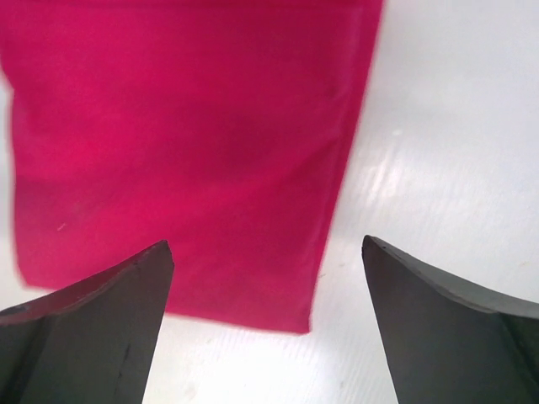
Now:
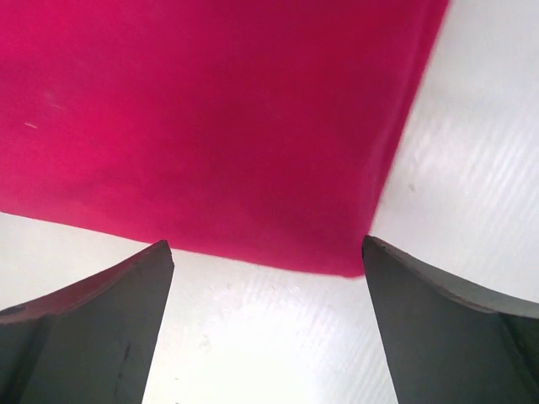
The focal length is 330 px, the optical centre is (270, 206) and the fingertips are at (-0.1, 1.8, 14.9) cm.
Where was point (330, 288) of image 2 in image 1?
[287, 341]
